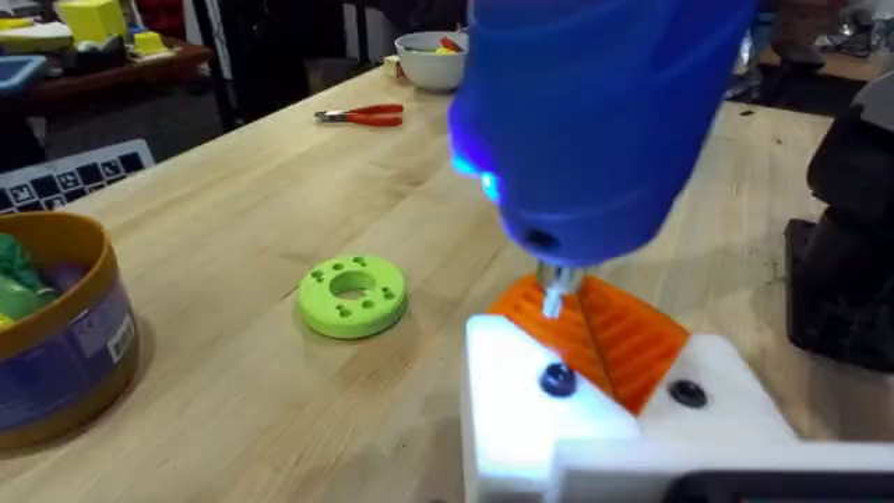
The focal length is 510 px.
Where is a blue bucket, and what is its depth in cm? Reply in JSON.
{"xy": [56, 336], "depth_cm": 28.8}
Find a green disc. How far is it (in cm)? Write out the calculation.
Position in the image: (352, 296)
Endpoints: (295, 296), (407, 296)
Size in pixels = 407 - 295 = 112 px
Physical size ≈ 9.0 cm
Depth = focal length · physical size / size in pixels = 510 · 9.0 / 112 = 41.0 cm
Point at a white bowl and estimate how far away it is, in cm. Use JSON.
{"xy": [430, 60], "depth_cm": 81.2}
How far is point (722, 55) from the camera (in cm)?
7.3
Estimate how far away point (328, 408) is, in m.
0.345
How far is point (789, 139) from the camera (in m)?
0.730
